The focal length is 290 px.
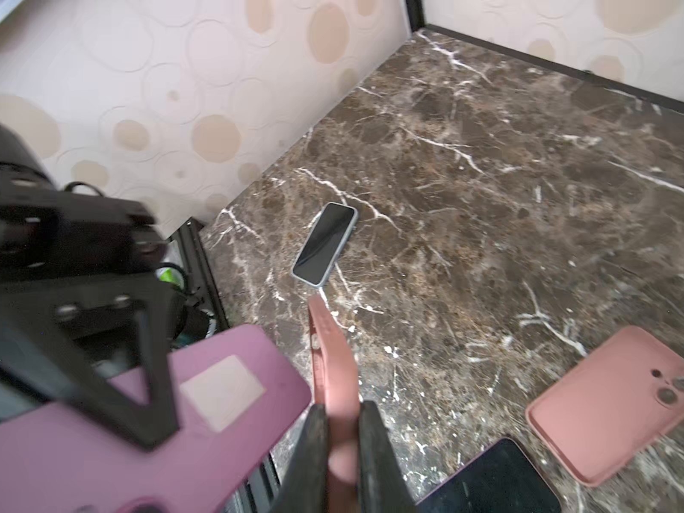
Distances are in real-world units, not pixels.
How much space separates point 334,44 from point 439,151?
1.241 feet

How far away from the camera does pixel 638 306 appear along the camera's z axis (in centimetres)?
31.2

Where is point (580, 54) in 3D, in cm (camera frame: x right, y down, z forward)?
(39.5, -31.3, 46.8)

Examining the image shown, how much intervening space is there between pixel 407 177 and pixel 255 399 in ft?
1.44

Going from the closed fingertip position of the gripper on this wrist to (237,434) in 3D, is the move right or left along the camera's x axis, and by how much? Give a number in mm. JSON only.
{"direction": "left", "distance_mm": 52}

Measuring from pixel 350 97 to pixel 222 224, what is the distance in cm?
41.1

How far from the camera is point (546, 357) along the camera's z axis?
32.6cm

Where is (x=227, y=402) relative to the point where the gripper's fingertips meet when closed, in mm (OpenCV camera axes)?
(-60, 22, 57)

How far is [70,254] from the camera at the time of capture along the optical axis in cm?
13.0

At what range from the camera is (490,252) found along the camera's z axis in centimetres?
39.9

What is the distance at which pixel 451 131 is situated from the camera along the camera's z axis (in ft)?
1.68

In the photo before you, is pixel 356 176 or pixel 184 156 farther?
pixel 184 156

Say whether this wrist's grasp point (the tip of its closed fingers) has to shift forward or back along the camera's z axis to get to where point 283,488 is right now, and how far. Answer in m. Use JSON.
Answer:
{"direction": "back", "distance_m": 0.033}

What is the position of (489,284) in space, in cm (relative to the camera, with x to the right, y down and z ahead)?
(19.7, 3.5, 38.2)

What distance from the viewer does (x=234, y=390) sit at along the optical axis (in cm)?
16.0

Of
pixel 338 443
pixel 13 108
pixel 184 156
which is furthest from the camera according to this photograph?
pixel 184 156

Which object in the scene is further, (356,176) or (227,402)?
(356,176)

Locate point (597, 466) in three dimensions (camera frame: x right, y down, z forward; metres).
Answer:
(0.245, 0.189, 0.275)

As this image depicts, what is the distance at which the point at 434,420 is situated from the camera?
1.131 ft

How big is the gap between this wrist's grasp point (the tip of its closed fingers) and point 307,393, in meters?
0.10

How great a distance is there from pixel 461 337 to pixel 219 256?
508 millimetres

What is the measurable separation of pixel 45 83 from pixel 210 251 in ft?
1.20

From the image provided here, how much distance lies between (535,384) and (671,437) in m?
0.11

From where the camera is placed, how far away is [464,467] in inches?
12.31

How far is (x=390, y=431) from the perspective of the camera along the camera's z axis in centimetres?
35.9

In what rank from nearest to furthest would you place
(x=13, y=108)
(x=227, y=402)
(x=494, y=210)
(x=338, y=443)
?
(x=338, y=443)
(x=227, y=402)
(x=494, y=210)
(x=13, y=108)

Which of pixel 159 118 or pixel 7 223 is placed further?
pixel 159 118
